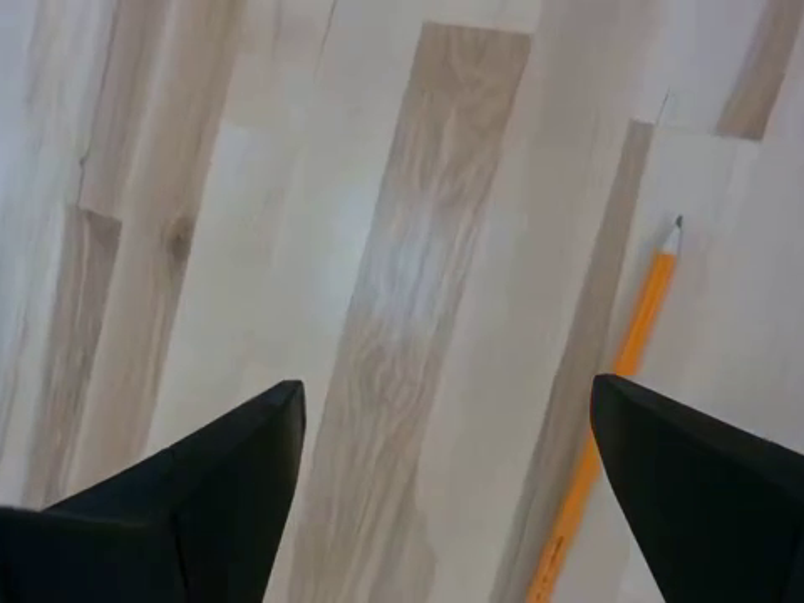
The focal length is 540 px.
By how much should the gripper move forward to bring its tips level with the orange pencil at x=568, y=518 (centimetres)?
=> Looks like 7.0 centimetres.
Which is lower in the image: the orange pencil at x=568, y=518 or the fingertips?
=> The orange pencil at x=568, y=518 is lower in the image.
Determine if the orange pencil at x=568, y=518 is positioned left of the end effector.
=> no
